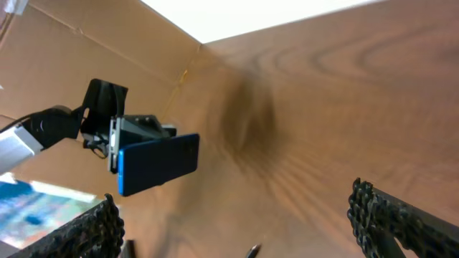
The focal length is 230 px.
Q1. my fingertips and the phone near x=156, y=160: how far apart? Use a full sentence.
A1. From the end effector fingertips to the phone near x=156, y=160 it is 279 millimetres.

